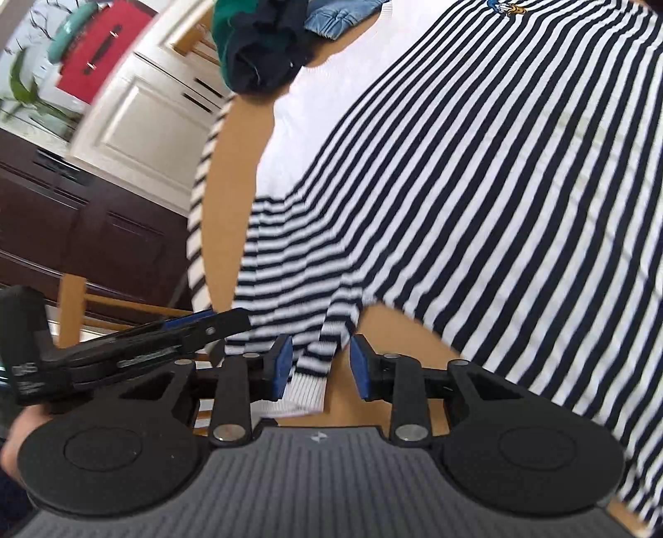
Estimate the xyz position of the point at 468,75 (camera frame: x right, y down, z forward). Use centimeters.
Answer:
(12.7, -16.4, 20.3)

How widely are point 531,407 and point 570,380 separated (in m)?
0.10

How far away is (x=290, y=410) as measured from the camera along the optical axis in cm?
20.7

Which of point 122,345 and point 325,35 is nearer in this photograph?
point 122,345

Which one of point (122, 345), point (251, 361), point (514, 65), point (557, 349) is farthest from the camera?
point (514, 65)

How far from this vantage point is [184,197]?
3.753 feet

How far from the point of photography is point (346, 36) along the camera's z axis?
334 millimetres

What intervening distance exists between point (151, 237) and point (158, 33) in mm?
1165

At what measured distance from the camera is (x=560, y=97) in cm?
15.0

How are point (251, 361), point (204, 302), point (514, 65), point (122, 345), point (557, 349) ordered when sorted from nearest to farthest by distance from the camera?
1. point (251, 361)
2. point (557, 349)
3. point (122, 345)
4. point (514, 65)
5. point (204, 302)

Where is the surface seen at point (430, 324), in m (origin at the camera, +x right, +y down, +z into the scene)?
(0.065, 0.033, 0.173)

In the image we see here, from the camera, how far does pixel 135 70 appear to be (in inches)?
30.02

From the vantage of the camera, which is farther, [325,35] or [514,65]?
[325,35]

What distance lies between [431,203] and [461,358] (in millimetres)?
102

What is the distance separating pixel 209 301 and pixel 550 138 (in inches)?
13.39

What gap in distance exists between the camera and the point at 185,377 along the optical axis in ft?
0.25

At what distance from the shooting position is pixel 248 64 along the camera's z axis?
36.7 cm

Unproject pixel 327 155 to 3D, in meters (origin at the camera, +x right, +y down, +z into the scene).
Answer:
(0.007, -0.103, 0.268)

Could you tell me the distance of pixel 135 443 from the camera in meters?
0.05

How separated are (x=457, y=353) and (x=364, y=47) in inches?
13.40

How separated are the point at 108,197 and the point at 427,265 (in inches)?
67.11

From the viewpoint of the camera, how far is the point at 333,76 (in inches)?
12.16

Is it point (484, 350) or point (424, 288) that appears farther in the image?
point (424, 288)
